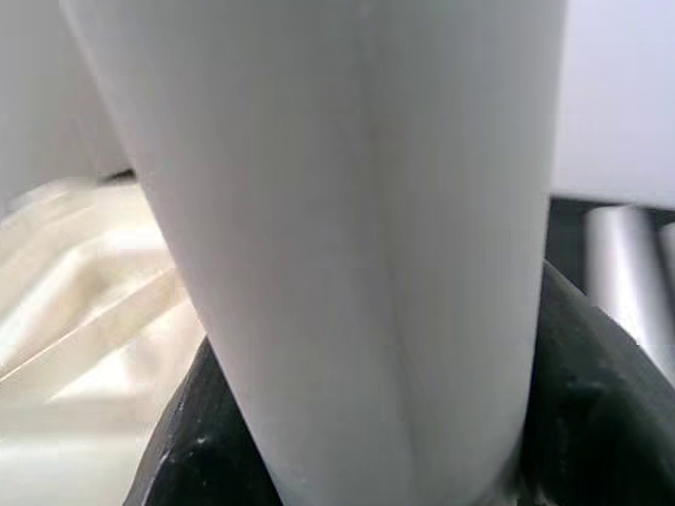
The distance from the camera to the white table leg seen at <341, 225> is 51 millimeters.
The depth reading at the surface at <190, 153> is 49 millimeters.
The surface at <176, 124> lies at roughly 48 millimeters from the camera.
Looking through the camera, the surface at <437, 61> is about 45 millimeters away.
